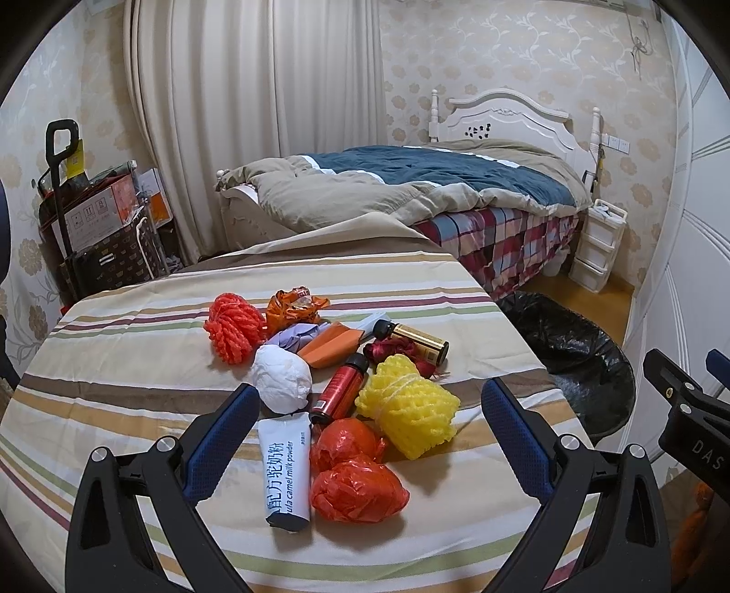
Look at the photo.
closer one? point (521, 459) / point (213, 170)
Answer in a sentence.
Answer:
Between point (521, 459) and point (213, 170), the one more in the foreground is point (521, 459).
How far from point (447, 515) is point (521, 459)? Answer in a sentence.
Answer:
In the real scene, point (521, 459) and point (447, 515) are separated by 4.1 inches, point to point.
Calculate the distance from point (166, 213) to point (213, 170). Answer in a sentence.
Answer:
The direct distance between point (166, 213) and point (213, 170) works out to 17.1 inches.
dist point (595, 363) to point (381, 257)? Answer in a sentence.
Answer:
Between point (595, 363) and point (381, 257), the distance is 15.9 inches.
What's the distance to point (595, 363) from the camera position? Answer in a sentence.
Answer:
The distance between the lens and point (595, 363) is 13.6 inches.
